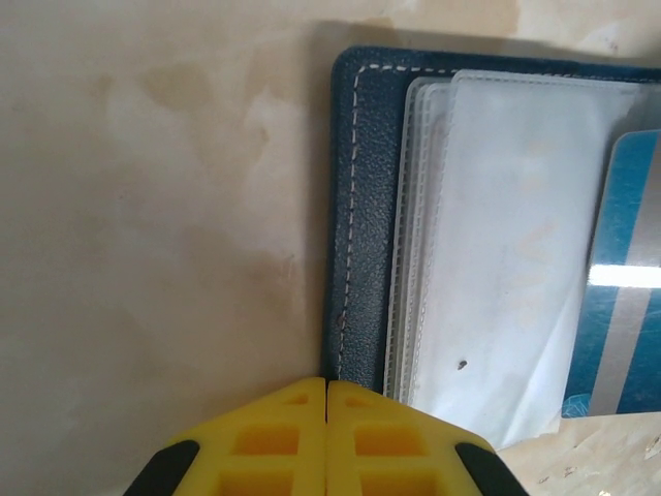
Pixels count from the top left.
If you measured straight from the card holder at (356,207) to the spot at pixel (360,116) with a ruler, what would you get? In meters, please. About 0.017 m.
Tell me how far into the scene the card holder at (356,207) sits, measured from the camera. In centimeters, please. It's roughly 7.9 cm from the lens.
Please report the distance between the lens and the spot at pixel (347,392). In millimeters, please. 83 mm, roughly.
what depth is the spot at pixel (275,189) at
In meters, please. About 0.075 m from the camera.
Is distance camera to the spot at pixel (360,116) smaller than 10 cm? Yes.
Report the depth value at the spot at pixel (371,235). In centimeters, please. Depth: 8.1 cm.
